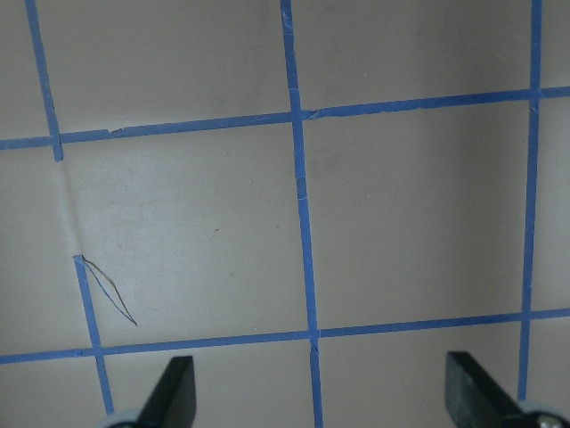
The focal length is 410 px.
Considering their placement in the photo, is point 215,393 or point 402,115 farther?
point 215,393

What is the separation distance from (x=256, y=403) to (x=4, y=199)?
358 mm

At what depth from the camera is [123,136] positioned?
0.42 m

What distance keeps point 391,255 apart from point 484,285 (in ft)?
0.36

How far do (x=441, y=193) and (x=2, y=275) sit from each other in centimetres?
48.3

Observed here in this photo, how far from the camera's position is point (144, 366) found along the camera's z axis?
477mm

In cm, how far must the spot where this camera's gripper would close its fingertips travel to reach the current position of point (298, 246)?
28.7

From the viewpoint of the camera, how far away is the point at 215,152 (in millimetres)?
425

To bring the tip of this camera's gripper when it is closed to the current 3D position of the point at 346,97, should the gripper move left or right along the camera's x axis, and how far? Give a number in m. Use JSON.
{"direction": "right", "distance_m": 0.047}

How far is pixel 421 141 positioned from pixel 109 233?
34.0 cm

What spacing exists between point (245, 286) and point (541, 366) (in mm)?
355

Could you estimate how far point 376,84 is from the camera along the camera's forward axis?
41.0 cm

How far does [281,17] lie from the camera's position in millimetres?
397

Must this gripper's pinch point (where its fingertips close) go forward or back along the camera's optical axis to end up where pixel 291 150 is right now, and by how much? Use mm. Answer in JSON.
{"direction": "forward", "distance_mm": 264}

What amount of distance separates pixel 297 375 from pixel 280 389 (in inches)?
1.04

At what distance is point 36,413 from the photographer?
49.1 centimetres

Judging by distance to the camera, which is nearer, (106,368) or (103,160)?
(103,160)

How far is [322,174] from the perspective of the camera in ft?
1.41

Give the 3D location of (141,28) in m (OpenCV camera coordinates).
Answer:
(-0.141, -0.178, 0.399)

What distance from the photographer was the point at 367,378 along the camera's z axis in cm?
48.1

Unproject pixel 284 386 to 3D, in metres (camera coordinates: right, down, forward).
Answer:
(-0.003, 0.201, 0.483)

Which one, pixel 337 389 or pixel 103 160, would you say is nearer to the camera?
pixel 103 160

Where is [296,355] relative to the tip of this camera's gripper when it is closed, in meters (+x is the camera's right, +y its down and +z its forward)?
(-0.001, 0.104, 0.314)

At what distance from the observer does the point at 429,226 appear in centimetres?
44.1

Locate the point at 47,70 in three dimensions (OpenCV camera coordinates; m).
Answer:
(-0.236, -0.141, 0.407)
